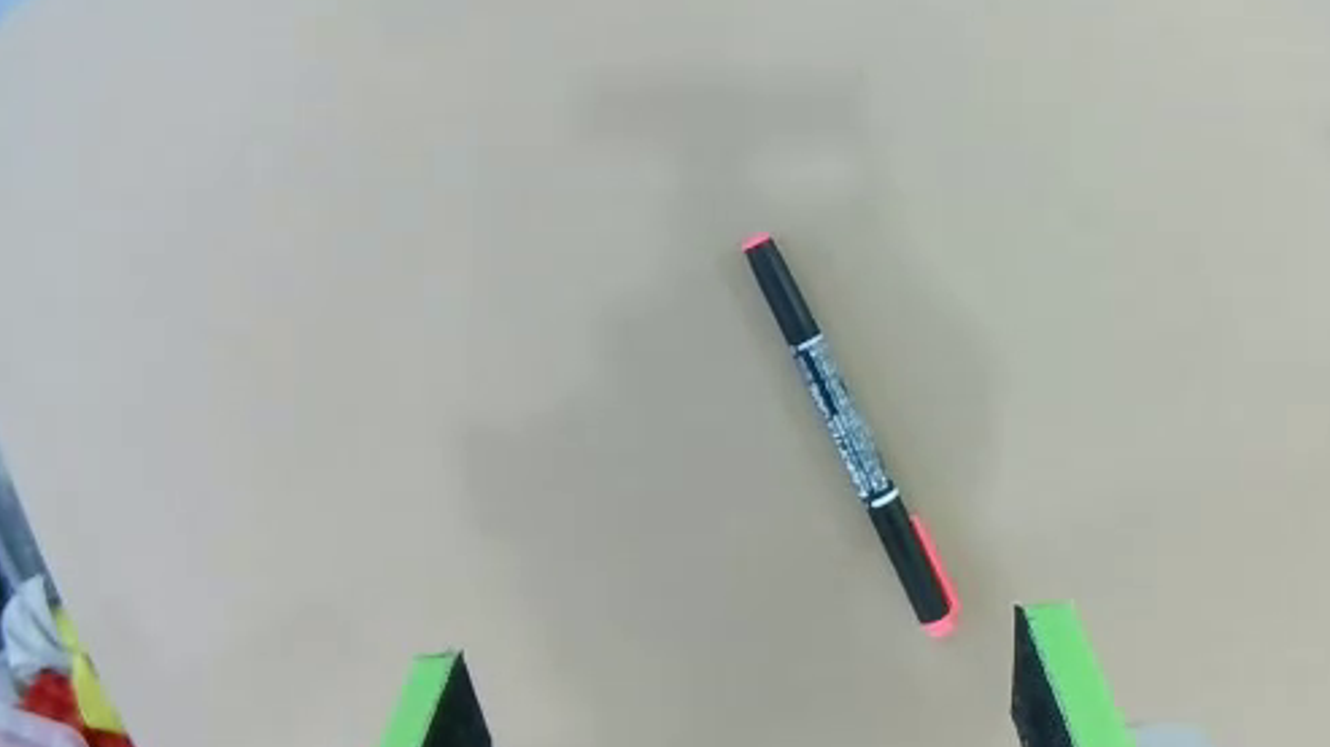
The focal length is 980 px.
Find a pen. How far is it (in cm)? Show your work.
Location: (902, 535)
Edges: (756, 234), (949, 629)
Size in pixels = √((949 - 756)² + (629 - 234)²) = 440 px
Real size ≈ 13.6 cm
Distance from the camera = focal length × real size / size in pixels = 980 × 13.6 / 440 = 30.3 cm
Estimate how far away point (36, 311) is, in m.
0.31
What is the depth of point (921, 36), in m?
0.28
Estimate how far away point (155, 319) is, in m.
0.31
